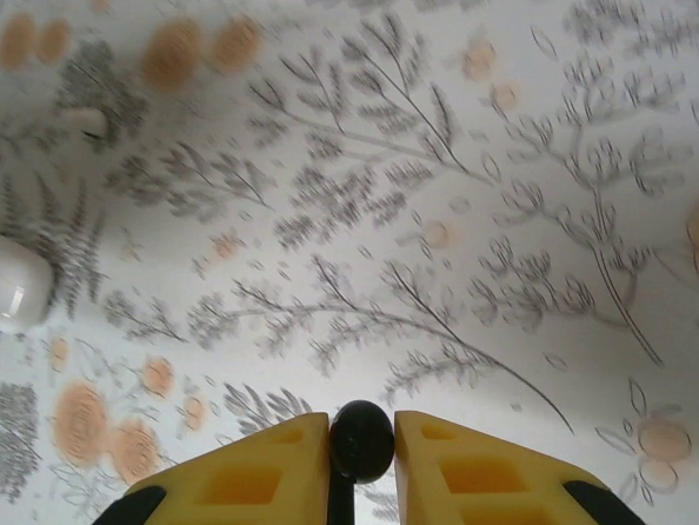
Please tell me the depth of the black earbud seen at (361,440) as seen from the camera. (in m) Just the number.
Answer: 0.086
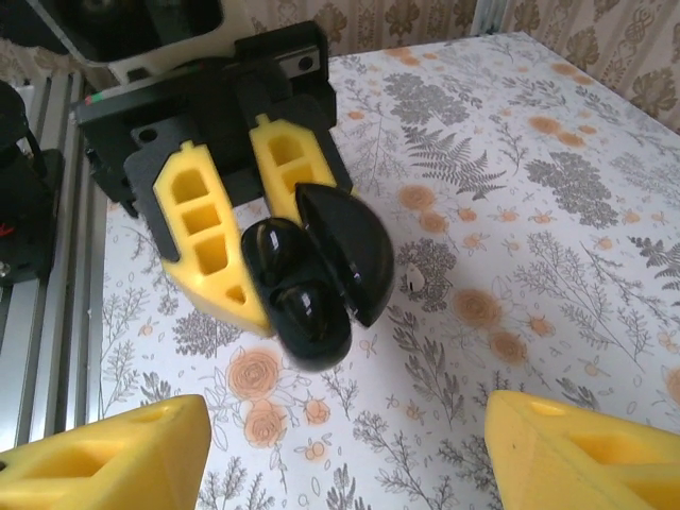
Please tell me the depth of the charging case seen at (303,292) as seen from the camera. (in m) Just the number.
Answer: 0.108
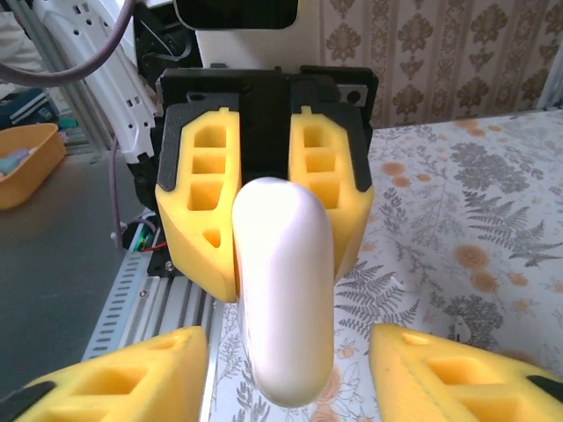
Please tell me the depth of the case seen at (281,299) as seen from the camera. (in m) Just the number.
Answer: 0.079
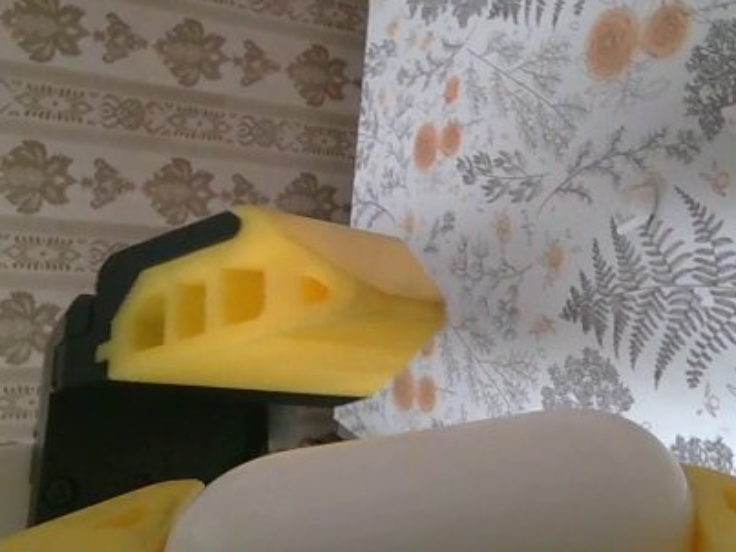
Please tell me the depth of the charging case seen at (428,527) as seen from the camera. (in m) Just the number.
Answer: 0.065
